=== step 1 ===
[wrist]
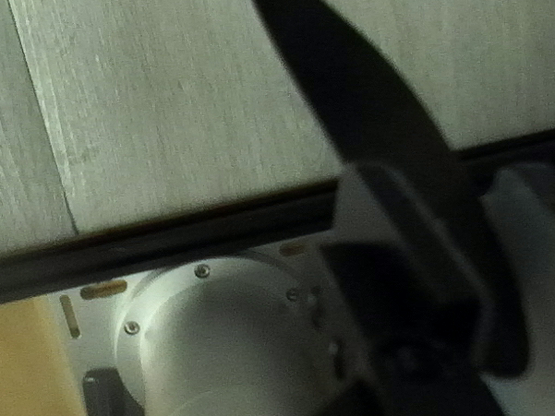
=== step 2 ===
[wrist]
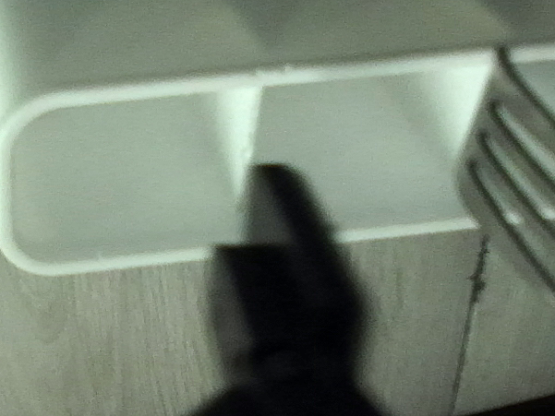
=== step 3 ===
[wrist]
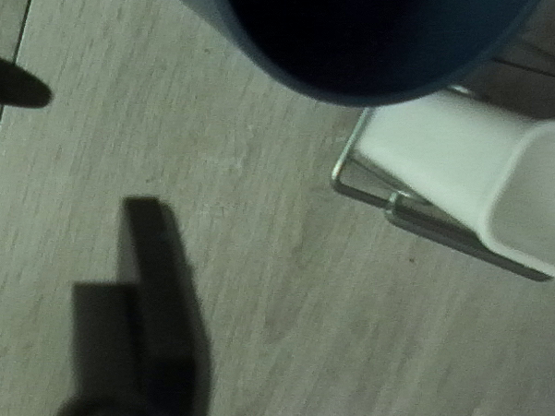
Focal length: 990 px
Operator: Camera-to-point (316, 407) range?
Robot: 45.9 cm
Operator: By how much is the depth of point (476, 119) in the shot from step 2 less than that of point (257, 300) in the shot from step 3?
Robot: 21.4 cm
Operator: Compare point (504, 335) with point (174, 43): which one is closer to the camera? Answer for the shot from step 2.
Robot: point (174, 43)
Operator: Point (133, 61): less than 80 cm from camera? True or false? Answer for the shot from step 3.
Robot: true
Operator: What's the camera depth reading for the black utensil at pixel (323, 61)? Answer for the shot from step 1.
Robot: 18.9 cm
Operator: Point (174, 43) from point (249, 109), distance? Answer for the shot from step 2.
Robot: 2.1 cm
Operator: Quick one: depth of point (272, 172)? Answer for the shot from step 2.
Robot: 15.2 cm
